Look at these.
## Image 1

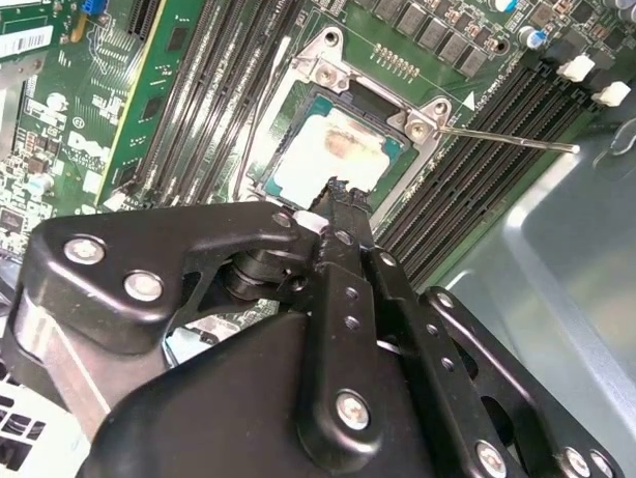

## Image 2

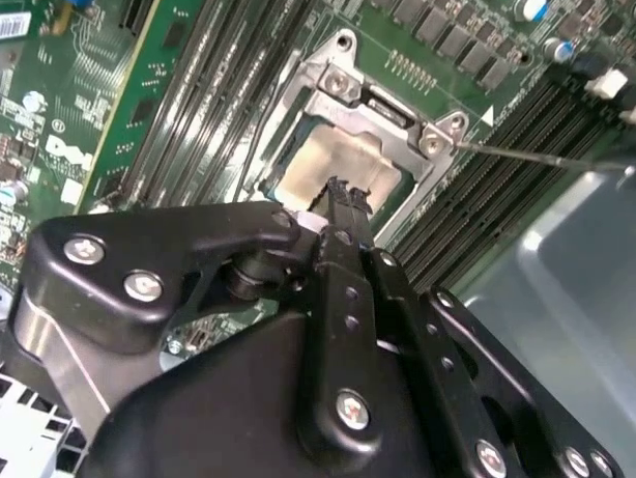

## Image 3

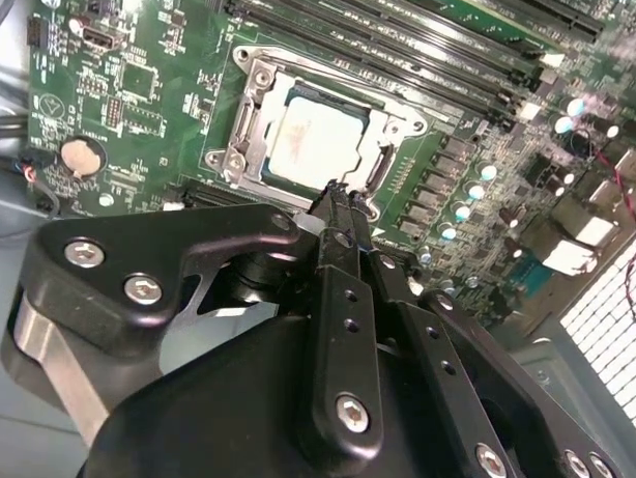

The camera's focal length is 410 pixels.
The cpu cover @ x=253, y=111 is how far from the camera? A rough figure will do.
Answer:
20 cm.
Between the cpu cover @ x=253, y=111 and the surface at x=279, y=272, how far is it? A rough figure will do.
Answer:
12 cm.
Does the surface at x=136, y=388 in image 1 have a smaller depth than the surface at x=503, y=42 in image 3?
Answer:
Yes.
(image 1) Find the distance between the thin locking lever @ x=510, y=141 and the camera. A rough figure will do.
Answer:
19 cm.
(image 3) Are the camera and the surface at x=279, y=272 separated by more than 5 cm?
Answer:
Yes.
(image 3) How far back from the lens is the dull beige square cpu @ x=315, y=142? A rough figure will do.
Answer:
21 cm.
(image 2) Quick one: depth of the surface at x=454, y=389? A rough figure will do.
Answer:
8 cm.
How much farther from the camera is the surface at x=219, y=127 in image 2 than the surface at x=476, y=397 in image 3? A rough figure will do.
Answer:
9 cm.
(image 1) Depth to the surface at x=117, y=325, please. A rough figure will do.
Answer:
6 cm.
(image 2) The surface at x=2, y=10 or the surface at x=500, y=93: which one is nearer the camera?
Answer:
The surface at x=2, y=10.
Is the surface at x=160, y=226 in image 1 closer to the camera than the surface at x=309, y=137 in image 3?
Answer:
Yes.
